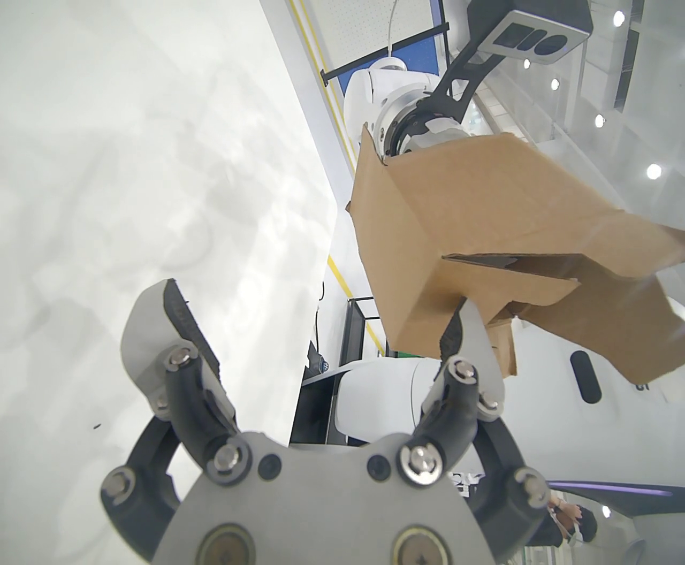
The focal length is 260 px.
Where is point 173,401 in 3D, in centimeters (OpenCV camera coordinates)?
(-4.2, 3.1, 6.8)

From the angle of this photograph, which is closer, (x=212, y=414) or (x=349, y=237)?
(x=212, y=414)

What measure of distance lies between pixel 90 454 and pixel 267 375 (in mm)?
210

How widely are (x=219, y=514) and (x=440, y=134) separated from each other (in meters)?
0.244

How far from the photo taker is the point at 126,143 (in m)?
0.202

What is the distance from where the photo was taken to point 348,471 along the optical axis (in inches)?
2.16

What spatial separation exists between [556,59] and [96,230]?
0.337 meters

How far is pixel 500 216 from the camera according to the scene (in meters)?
0.109

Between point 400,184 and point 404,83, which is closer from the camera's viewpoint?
point 400,184

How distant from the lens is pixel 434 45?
2119 mm

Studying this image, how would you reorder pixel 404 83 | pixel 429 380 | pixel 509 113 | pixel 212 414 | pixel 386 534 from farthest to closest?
pixel 509 113 > pixel 429 380 > pixel 404 83 > pixel 212 414 > pixel 386 534

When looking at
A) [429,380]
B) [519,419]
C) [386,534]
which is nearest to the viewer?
[386,534]

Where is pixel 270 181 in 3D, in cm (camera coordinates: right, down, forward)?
(-9.1, -16.8, 40.6)

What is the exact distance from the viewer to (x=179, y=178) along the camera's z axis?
0.249 m

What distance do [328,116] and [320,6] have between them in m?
0.882

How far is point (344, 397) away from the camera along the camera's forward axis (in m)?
0.585

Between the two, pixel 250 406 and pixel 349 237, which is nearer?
pixel 250 406

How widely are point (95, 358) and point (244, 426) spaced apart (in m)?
0.181

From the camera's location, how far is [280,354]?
385 millimetres

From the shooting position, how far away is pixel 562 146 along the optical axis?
12.897ft

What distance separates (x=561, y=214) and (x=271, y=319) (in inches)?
13.19

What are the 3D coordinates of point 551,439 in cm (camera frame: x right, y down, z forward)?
(29.6, 20.1, 31.5)

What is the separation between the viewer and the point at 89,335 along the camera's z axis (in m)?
0.167
